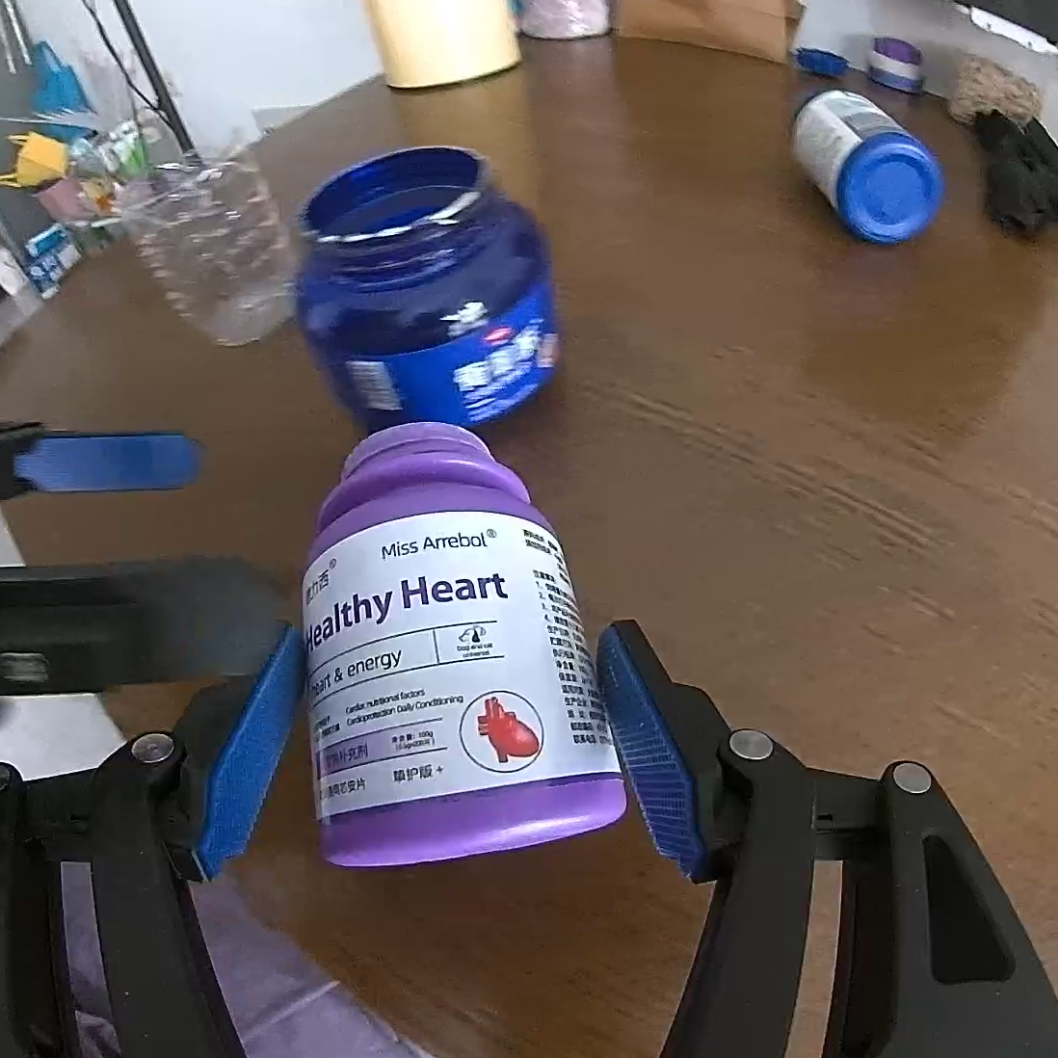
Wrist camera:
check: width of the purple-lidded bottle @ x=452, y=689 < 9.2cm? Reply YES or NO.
YES.
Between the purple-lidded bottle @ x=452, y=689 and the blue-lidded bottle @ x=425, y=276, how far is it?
11.4cm.
